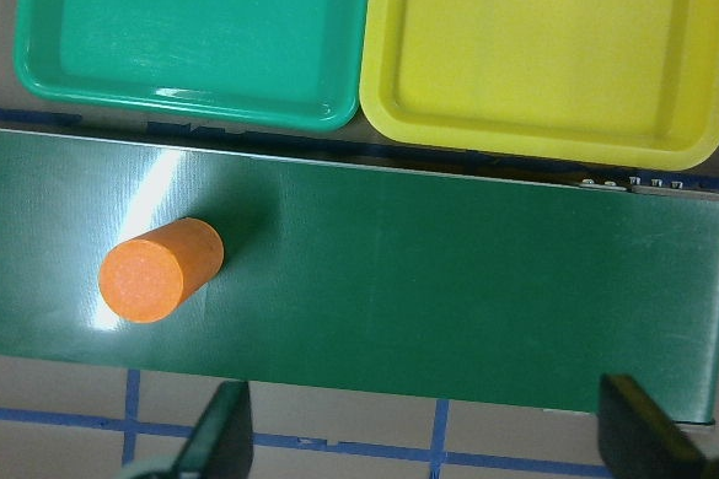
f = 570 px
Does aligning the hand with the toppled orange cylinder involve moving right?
No.
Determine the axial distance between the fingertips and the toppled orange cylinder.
13.4 cm.
